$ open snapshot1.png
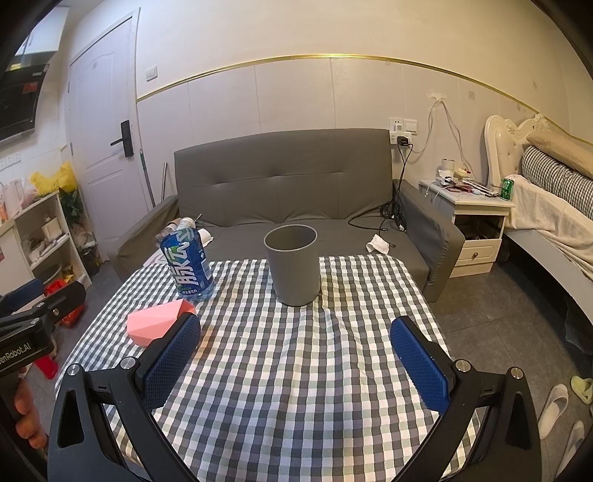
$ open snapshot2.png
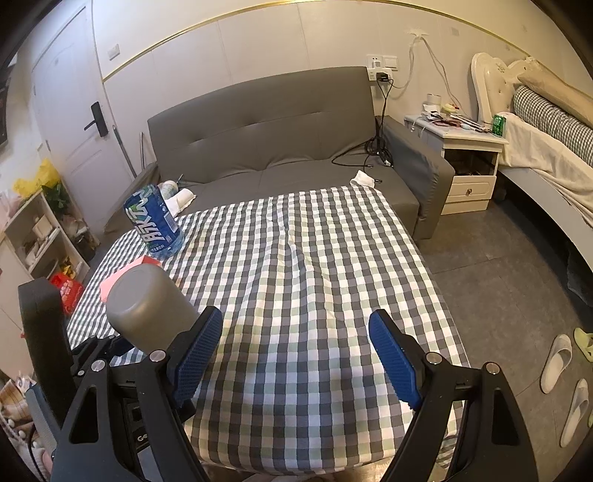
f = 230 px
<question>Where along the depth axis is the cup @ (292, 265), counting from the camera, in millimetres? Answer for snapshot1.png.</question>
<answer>289 millimetres or so.</answer>
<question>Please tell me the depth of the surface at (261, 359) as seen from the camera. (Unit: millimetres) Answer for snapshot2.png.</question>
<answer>The surface at (261, 359) sits about 195 millimetres away.</answer>
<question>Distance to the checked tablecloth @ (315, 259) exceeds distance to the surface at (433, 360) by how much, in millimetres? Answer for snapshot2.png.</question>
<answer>209 millimetres more distance.</answer>
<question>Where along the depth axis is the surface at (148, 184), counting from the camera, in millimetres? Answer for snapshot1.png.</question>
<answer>Roughly 1110 millimetres from the viewpoint.</answer>
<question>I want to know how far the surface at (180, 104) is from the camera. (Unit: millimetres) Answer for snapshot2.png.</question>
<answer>Somewhere near 889 millimetres.</answer>
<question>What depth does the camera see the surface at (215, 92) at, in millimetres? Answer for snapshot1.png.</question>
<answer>It's 978 millimetres away.</answer>
